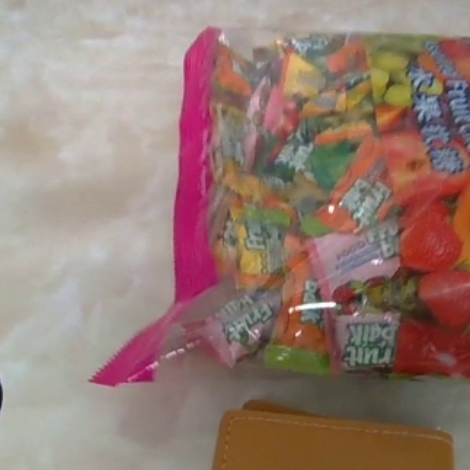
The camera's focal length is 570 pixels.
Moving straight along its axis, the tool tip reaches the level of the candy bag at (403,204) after 0.113 meters.
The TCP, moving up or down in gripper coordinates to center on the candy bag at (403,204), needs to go 0.035 meters down.
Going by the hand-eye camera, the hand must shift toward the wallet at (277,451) down.
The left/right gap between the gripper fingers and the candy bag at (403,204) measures 0.048 meters right.
